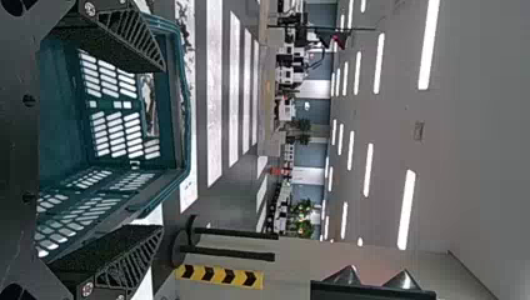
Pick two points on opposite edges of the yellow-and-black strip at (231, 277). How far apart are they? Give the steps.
Real size ≈ 79.3 cm
Endpoints: (175, 272), (262, 281)
Size in the image = √((262 − 175)² + (281 − 272)²) = 87 px
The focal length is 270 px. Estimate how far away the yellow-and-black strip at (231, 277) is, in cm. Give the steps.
Depth = focal length × real size ÷ size in the image = 270 × 79.3 ÷ 87 = 246.1 cm
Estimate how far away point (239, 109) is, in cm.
447.2
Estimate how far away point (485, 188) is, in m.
2.375
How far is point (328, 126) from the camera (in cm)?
1331.2
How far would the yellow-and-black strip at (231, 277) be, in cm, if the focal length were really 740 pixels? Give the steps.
Depth = focal length × real size ÷ size in the image = 740 × 79.3 ÷ 87 = 674.5 cm
